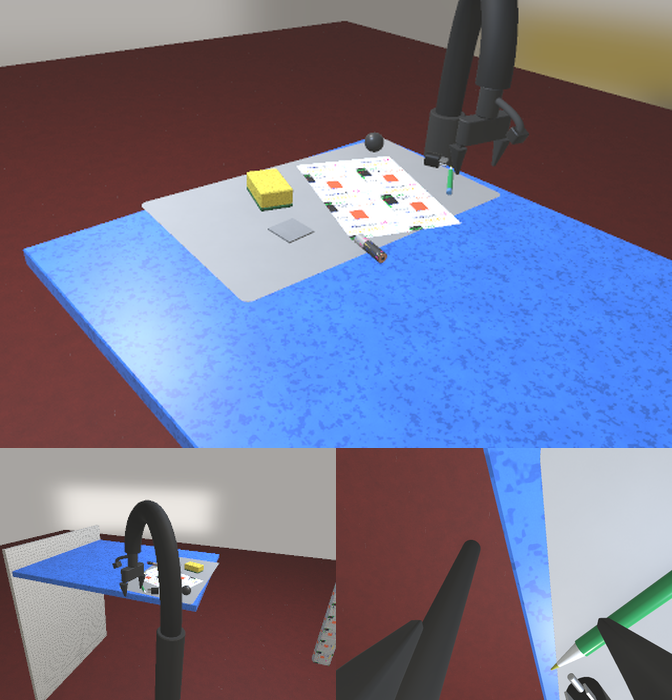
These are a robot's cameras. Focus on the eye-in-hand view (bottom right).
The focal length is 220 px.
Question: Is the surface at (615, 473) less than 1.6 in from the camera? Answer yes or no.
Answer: No.

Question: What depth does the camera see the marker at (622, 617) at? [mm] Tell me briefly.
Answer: The distance between the lens and the marker at (622, 617) is 119 mm.

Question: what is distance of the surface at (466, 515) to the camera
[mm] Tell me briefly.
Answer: The surface at (466, 515) appears at a camera distance of 1012 mm.

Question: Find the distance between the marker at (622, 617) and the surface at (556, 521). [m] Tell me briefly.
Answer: The straight-line distance between the marker at (622, 617) and the surface at (556, 521) is 0.065 m.

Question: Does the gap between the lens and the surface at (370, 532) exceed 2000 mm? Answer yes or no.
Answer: No.

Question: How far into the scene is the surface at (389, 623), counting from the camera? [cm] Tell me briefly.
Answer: The estimated depth of the surface at (389, 623) from the camera is 128.4 cm.

